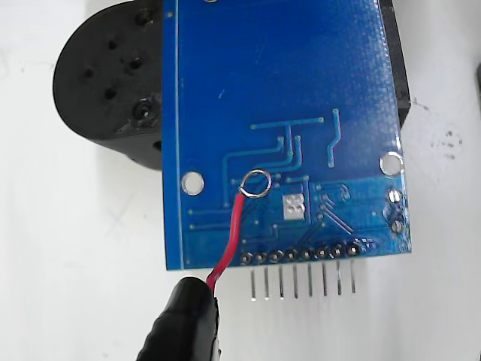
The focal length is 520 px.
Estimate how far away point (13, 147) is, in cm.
29.6
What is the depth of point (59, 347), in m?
0.27
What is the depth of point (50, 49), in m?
0.30
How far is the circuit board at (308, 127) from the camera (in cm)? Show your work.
Actual span ≈ 8.6 cm
Opposite edges: (162, 135), (398, 123)
Span in pixels = √((398 − 162)² + (135 − 123)²) = 236 px
Depth = focal length × actual span ÷ span in pixels = 520 × 8.6 ÷ 236 = 18.9 cm
